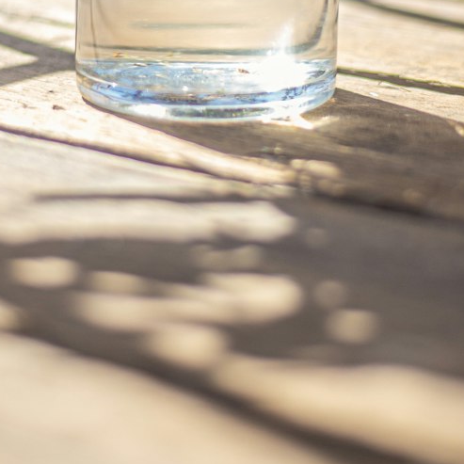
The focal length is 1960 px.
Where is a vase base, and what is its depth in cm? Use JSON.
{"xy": [207, 88], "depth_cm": 76.3}
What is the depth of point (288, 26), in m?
0.77
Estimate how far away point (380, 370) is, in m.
0.57
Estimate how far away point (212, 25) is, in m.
0.75
